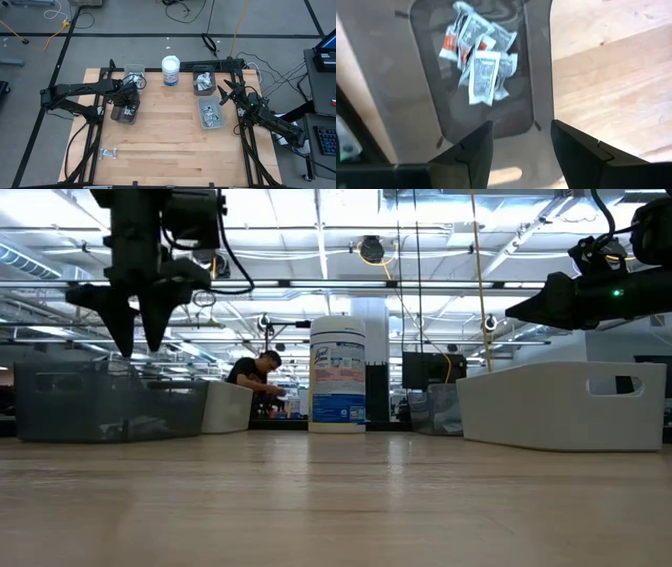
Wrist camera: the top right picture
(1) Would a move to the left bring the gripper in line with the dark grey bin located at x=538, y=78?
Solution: Nope
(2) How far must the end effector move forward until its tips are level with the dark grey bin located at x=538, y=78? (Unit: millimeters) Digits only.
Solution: 106
